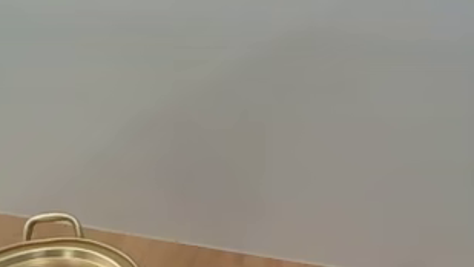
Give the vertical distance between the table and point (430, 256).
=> 3.2 cm
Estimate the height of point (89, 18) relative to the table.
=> 24.6 cm
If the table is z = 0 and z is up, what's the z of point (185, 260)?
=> 0.0 cm
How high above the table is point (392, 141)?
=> 15.9 cm
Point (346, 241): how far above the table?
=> 3.5 cm
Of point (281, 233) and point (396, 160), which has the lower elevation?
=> point (281, 233)
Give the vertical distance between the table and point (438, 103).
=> 20.4 cm
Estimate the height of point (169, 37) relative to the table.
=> 23.6 cm
